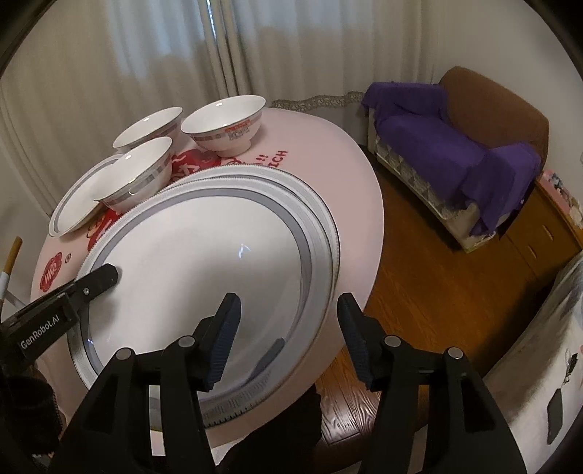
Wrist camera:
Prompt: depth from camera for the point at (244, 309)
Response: 0.135 metres

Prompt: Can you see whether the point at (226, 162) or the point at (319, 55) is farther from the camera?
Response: the point at (319, 55)

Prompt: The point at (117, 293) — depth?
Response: 0.144 metres

